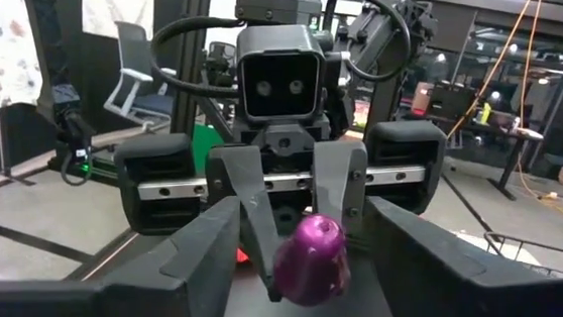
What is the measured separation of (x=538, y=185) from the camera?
13.842 feet

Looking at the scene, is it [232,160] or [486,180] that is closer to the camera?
[232,160]

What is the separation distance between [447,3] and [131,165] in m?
4.631

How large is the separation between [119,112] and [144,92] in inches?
10.24

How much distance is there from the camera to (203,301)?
70 mm

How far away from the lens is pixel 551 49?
12.804ft

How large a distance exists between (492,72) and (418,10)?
4375 mm

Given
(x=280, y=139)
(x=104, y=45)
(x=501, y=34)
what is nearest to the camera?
(x=280, y=139)

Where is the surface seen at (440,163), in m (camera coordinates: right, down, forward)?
(0.093, 0.003, 0.193)

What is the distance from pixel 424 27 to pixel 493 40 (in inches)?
173.83

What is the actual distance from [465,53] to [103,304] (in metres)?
4.755

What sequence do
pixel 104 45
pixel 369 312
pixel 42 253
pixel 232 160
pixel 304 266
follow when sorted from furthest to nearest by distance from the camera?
1. pixel 104 45
2. pixel 42 253
3. pixel 369 312
4. pixel 232 160
5. pixel 304 266

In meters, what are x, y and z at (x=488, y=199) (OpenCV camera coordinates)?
(2.250, 0.444, 3.568)

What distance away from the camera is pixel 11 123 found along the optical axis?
7.544ft

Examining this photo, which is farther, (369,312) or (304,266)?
(369,312)

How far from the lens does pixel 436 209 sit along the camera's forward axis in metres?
3.012

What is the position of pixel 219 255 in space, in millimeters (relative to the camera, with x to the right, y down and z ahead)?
(-15, 24, 81)

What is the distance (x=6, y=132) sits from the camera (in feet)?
7.436

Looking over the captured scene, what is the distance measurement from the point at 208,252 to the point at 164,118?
2686mm

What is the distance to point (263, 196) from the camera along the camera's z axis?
6.39 inches

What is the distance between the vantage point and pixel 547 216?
3396mm

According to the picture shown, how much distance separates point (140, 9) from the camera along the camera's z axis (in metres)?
3.152

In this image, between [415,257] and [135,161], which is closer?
[415,257]
